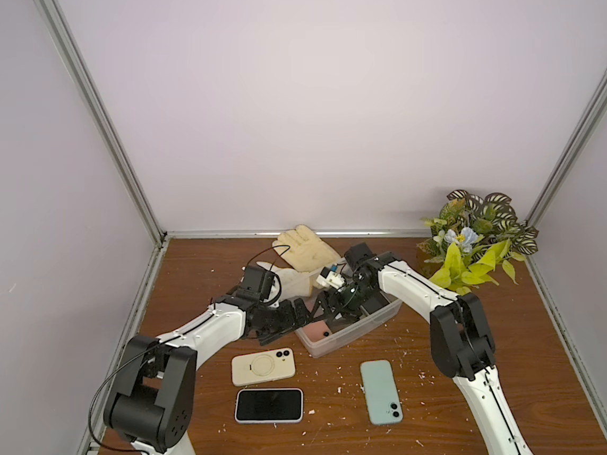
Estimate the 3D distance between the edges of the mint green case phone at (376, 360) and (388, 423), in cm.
14.8
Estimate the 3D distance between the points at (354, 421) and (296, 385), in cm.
15.8
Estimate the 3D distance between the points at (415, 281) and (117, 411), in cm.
53.2
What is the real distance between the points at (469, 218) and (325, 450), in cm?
65.5
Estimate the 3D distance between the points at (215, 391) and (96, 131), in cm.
70.4
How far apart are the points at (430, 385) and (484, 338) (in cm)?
29.7
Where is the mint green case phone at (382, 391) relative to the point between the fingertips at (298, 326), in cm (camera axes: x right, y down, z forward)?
19.9, 14.6, -4.2
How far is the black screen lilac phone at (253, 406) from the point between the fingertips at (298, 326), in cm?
21.1
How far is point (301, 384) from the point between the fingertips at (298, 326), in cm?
13.6
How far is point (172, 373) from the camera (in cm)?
48.6
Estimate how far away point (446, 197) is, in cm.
101.8
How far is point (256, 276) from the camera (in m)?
0.77
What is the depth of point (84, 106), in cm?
90.3
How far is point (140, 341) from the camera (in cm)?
50.8
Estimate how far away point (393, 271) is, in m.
0.78
